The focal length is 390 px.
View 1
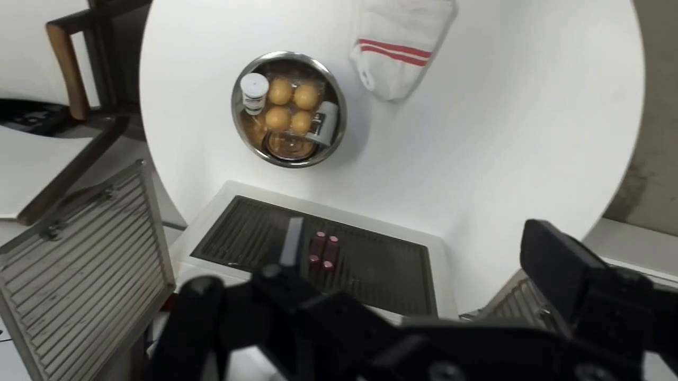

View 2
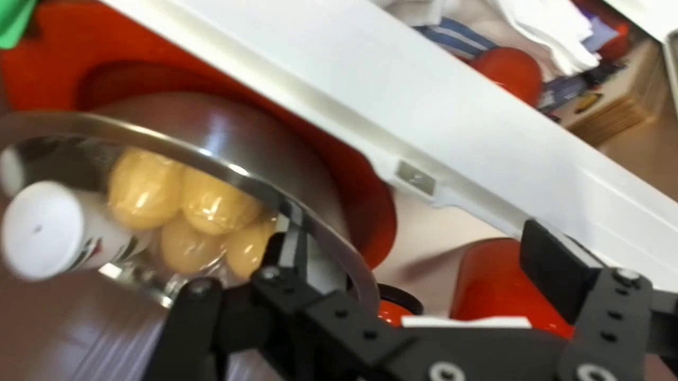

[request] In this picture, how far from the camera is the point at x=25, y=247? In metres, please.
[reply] 0.195 m
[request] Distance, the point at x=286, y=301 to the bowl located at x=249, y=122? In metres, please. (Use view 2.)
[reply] 0.099 m
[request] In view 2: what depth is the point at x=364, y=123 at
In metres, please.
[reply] 0.156 m
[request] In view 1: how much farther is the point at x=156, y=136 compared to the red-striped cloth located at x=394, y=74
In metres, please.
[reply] 0.156 m
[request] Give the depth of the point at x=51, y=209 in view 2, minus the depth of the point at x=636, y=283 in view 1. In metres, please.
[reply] 0.080 m
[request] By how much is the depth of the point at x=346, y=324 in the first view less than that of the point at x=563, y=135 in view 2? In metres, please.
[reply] 0.106 m
